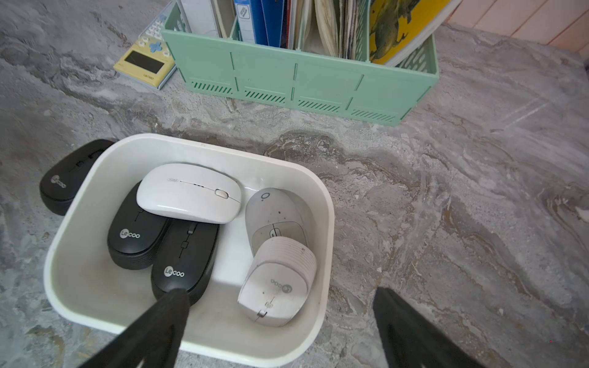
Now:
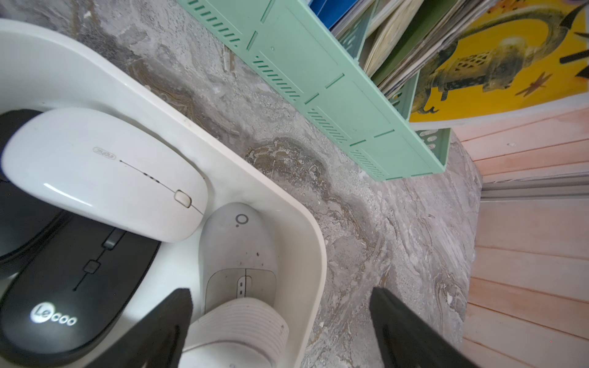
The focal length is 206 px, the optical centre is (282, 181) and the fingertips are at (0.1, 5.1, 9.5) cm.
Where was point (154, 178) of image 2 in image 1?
[200, 185]
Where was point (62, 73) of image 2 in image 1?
[148, 152]
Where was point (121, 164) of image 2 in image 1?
[181, 183]
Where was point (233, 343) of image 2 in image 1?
[266, 264]
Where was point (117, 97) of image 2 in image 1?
[174, 153]
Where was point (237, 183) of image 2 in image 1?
[252, 172]
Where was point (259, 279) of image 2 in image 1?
[285, 229]
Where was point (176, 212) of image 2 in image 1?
[219, 202]
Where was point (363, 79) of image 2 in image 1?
[310, 56]
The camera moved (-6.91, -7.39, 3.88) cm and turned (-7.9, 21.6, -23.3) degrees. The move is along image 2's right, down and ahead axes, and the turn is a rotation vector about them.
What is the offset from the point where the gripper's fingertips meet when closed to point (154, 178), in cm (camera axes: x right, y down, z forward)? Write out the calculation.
In image 1: (200, 185)
Lens distortion: small
Without the rotation = (200, 185) rotated by (7.9, -21.6, 23.3) degrees = (101, 93)
Parallax in y = 93 − 178 = -85 px
Pixels from centre = 93 − 181 = -88 px
Depth = (focal length × move down − pixels from centre × move ahead) ÷ parallax = (206 × (-7.39) − (-88) × 3.88) ÷ (-85) = (-1522.34 − (-341.44)) ÷ (-85) = -1180.9 ÷ (-85) = 13.9 cm
Right of the camera = (x − centre x) × depth ÷ focal length = (154 − 282) × 13.9 ÷ 206 = -8.6 cm
Down from the camera = (y − centre y) × depth ÷ focal length = (178 − 181) × 13.9 ÷ 206 = -0.2 cm
From the fingertips = (right, down, depth) − fingertips = (-8.6, -0.2, 13.9) − (0.1, 5.1, 9.5) = (-8.7, -5.3, 4.4) cm
Between the fingers? no
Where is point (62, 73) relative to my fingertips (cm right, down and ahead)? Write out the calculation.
In image 1: (148, 152)
Lens distortion: small
Without the rotation = (148, 152) rotated by (7.9, -21.6, 23.3) degrees = (26, 5)
Parallax in y = 5 − 73 = -68 px
Pixels from centre = 5 − 181 = -176 px
Depth = (focal length × move down − pixels from centre × move ahead) ÷ parallax = (206 × (-7.39) − (-176) × 3.88) ÷ (-68) = (-1522.34 − (-682.88)) ÷ (-68) = -839.46 ÷ (-68) = 12.3 cm
Right of the camera ≈ -13.1 cm
Down from the camera ≈ -6.0 cm
From the fingertips = (right, down, depth) − fingertips = (-13.1, -6.0, 12.3) − (0.1, 5.1, 9.5) = (-13.2, -11.1, 2.8) cm
Between the fingers? no
